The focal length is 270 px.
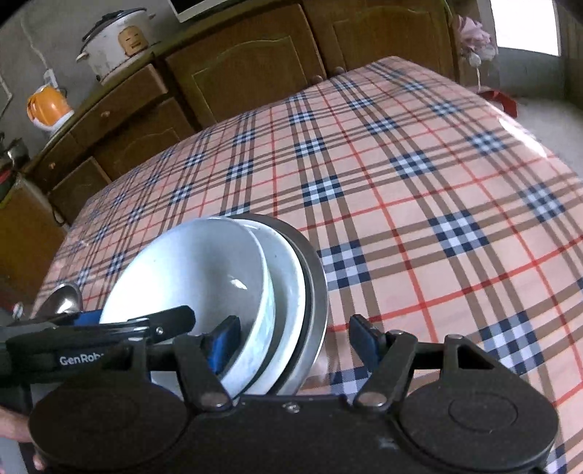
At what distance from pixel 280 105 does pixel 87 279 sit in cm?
45.2

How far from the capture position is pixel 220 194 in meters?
0.33

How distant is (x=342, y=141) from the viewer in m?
0.32

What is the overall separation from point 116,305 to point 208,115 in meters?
0.65

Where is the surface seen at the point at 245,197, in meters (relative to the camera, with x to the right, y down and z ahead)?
(-0.055, -0.066, 0.309)

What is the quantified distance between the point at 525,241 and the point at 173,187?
456mm

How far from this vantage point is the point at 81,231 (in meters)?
0.47

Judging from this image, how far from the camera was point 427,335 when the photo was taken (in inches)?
5.96

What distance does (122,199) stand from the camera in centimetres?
46.8

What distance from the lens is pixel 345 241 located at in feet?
0.72

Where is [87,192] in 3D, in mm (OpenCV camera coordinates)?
(-755, -231, 774)

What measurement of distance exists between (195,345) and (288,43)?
0.68 m

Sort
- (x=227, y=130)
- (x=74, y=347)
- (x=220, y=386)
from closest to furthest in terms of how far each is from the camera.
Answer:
(x=220, y=386)
(x=74, y=347)
(x=227, y=130)

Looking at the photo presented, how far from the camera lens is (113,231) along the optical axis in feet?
1.30

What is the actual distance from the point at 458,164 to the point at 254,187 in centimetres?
23.1

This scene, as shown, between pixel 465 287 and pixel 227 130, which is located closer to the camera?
pixel 465 287

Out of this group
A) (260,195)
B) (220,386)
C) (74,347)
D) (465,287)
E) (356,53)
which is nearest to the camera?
(220,386)

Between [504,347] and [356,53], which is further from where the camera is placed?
[356,53]

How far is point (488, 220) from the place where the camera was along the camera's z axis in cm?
18.0

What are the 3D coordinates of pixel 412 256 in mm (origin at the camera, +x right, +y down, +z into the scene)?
(89, 1, 190)

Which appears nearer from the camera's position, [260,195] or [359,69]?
[260,195]

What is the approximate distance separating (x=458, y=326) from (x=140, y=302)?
0.690ft

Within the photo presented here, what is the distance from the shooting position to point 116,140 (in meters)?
0.66
